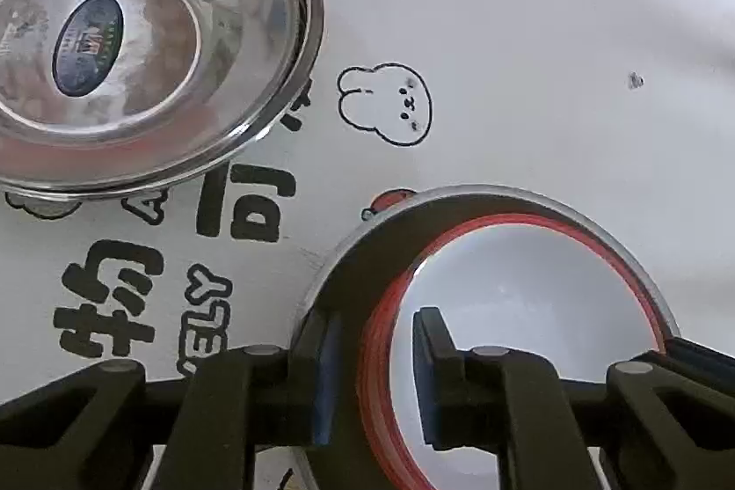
- Which way should the camera pan to bring the steel plate at (x=99, y=40) to the centre of the view, right or left?
- Left.
- If someone subtracted the length of the printed bunny from the length of the steel plate at (x=99, y=40) and got a positive number, did they make an error?
- No.
- In the sentence 'the printed bunny is ___ than the steel plate at (x=99, y=40)', which word makes the sentence false, bigger or smaller?
- Bigger.
